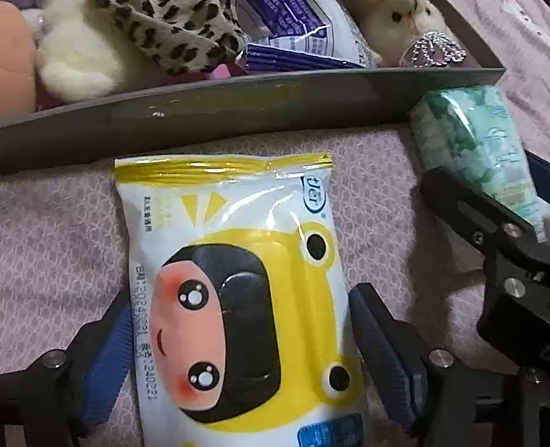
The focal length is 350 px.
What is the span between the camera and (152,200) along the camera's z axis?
105 mm

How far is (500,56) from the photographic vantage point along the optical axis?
211 millimetres

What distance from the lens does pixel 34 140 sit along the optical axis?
86mm

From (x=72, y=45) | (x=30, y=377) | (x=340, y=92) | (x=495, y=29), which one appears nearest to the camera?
(x=30, y=377)

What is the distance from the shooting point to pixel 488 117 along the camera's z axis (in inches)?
4.99

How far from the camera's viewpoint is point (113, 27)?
3.41 inches

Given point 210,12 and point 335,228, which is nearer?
point 210,12

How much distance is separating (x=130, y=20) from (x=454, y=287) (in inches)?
6.05

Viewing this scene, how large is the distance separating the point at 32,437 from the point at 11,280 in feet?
0.218

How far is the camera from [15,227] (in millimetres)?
96

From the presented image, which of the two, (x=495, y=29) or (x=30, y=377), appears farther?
(x=495, y=29)

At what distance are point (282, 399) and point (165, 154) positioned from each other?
89 millimetres

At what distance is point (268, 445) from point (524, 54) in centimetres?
34.7

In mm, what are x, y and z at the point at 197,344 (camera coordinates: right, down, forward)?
(-21, 35, 92)

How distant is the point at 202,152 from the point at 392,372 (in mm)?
93

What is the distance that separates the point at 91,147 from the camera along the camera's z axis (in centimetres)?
10.0

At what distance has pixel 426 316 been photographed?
12.4 centimetres

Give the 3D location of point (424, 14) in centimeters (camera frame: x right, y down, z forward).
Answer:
(7.3, -9.6, 13.0)

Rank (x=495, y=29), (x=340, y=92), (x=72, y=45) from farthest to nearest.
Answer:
(x=495, y=29), (x=340, y=92), (x=72, y=45)

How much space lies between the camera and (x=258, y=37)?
0.423 feet

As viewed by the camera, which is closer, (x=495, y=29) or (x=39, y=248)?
(x=39, y=248)

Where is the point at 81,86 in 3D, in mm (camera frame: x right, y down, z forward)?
(-57, -40, 85)

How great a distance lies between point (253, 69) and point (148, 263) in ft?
0.224
